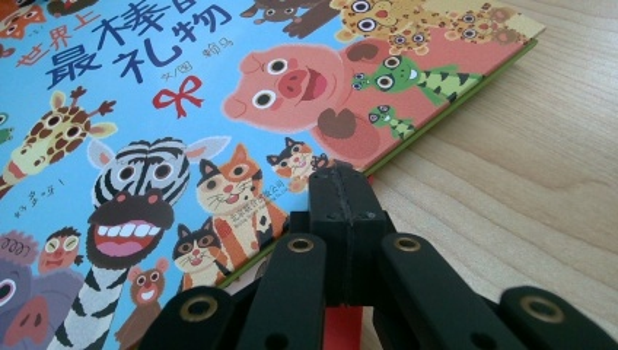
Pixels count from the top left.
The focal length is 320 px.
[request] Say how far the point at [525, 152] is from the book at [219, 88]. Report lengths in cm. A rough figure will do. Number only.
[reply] 12
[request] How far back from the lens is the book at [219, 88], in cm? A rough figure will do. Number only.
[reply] 13
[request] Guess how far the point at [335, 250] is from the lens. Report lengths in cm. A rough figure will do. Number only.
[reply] 7
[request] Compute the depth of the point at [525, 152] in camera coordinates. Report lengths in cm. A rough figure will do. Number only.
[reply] 12
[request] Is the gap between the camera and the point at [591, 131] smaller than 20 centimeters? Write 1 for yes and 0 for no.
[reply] 1
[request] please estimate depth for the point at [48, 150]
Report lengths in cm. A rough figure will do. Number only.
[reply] 13
